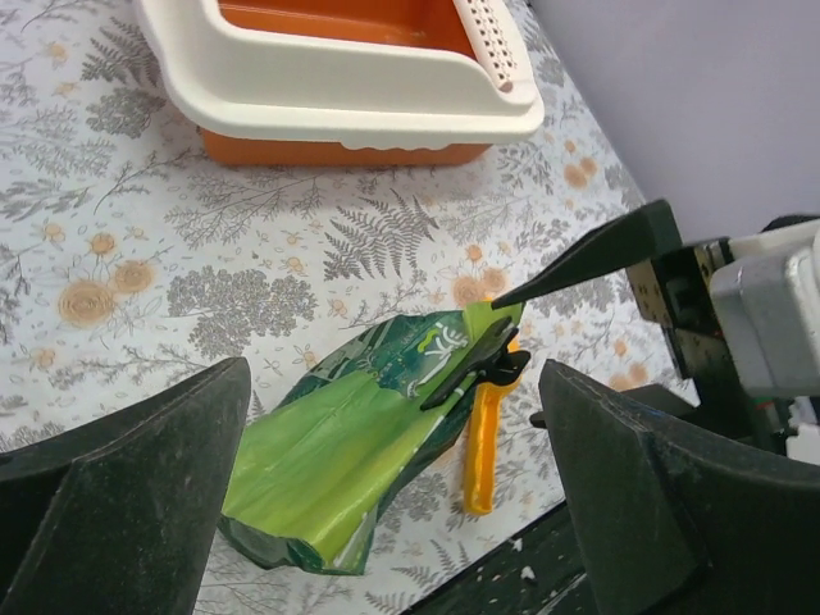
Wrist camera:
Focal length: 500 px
[request] Which item is closer to the fingertips of the robot's gripper, the black clip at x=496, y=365 or the green bag at x=323, y=464?
[reply] the green bag
[request] Quick check: is the end effector to the left of the white-and-orange plastic litter box at x=286, y=82? (yes/no)
[reply] no
[request] Would carrying the green bag at x=323, y=464 to the white-and-orange plastic litter box at x=286, y=82 move it farther from the camera or closer to the camera?
[reply] farther
[request] Measured from the black clip, is the white-and-orange plastic litter box at x=286, y=82 up or down in the camera frame?
[reply] up
